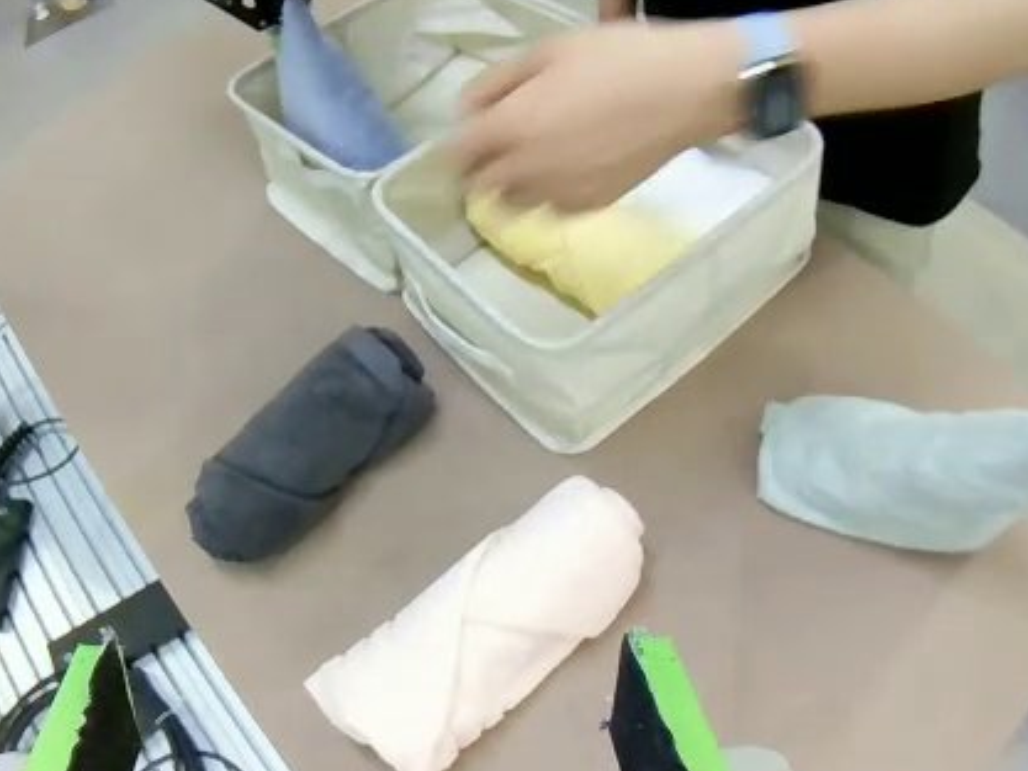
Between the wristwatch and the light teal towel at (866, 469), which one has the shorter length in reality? wristwatch
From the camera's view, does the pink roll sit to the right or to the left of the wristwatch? left
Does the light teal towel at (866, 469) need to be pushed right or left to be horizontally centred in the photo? left
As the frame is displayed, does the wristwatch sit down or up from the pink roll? up
